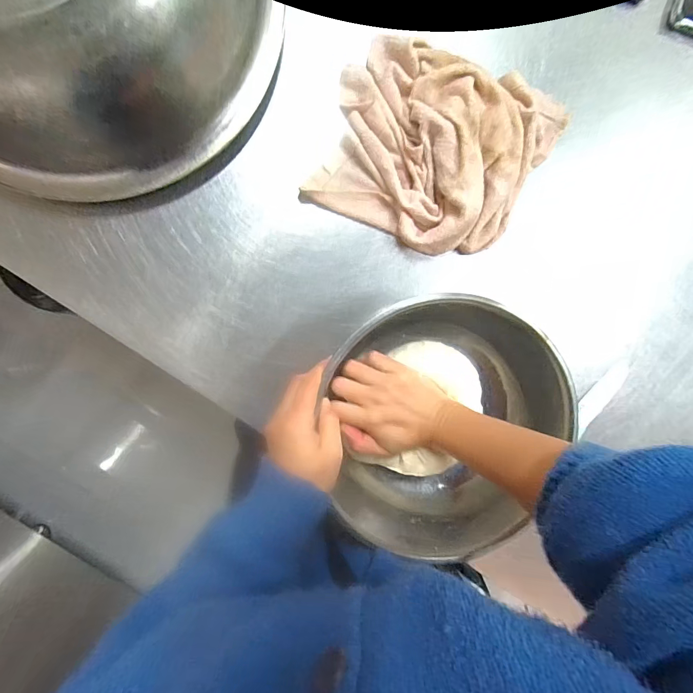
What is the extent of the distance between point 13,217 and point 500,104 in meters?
0.50

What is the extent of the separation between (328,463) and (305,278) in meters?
0.20

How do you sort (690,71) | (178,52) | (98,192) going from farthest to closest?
(690,71)
(98,192)
(178,52)

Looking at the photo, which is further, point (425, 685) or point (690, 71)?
point (690, 71)

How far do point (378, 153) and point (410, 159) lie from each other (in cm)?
3.4

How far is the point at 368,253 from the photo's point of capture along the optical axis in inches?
16.82

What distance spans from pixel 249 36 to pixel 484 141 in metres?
0.25

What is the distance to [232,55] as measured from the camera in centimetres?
34.8

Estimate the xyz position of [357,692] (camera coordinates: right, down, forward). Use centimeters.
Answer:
(0.4, 13.7, 15.3)

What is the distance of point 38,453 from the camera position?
123.1 centimetres

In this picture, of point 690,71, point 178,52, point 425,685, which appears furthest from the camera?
point 690,71

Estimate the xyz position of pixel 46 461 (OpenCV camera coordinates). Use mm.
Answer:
(-970, 371, 1251)

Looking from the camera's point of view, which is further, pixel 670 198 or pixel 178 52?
pixel 670 198

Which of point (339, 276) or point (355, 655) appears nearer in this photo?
point (355, 655)

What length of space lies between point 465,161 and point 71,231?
405 mm

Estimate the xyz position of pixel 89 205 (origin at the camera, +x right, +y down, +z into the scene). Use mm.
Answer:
(-258, -142, 389)

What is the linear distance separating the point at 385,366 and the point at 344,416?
0.06 m

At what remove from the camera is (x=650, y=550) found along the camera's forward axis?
0.605 feet

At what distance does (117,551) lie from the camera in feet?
4.47

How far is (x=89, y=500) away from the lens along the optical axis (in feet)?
4.39

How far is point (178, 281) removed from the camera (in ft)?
1.35

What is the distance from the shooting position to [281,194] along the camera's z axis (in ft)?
1.35

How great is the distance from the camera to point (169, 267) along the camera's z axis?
408 millimetres
